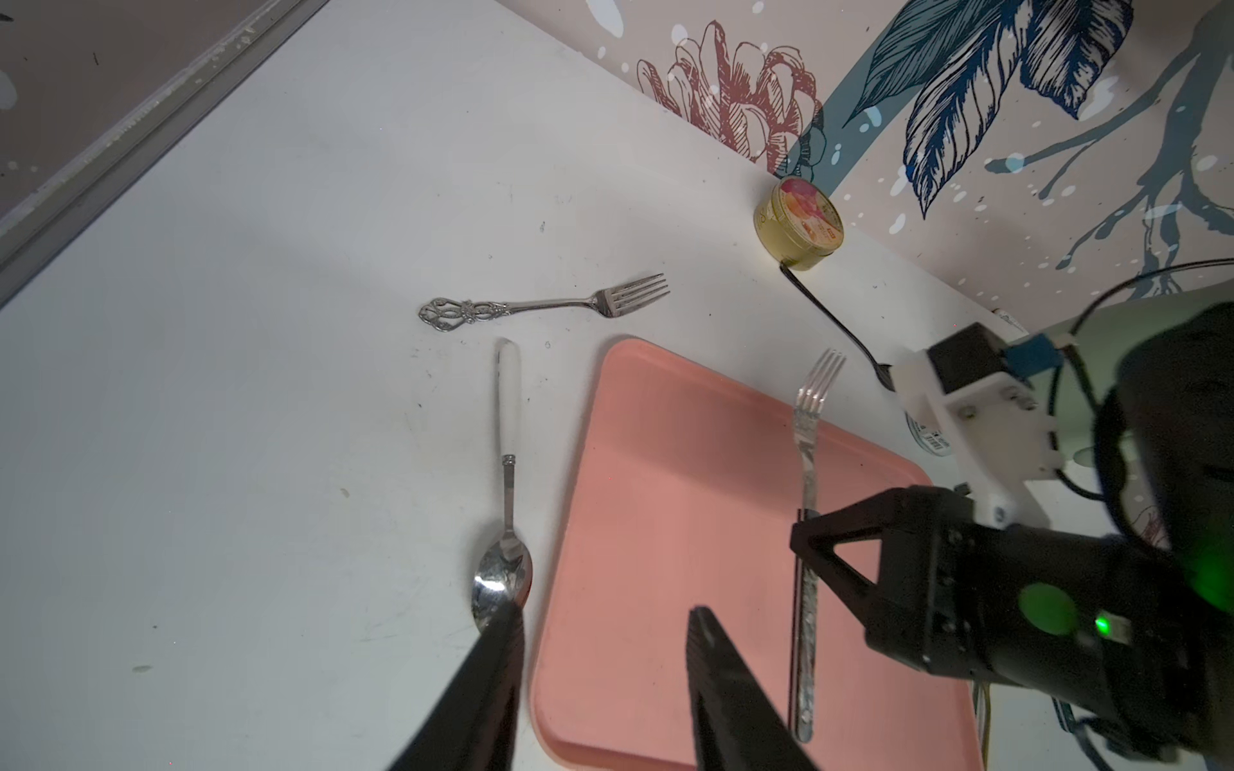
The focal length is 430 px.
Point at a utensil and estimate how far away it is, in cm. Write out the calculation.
Location: (632, 295)
Opposite edges: (421, 319), (668, 292)
Apparent size = sqrt((668 - 421)^2 + (319 - 292)^2) = 248 px
True size: about 21.9 cm
Distance = focal length * true size / apparent size = 430 * 21.9 / 248 = 38.0 cm
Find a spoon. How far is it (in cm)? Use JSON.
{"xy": [503, 574], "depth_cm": 26.9}
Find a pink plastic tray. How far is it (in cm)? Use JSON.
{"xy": [688, 488], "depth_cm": 34.0}
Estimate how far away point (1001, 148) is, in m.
0.530
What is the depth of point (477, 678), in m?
0.072
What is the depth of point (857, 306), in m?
0.536
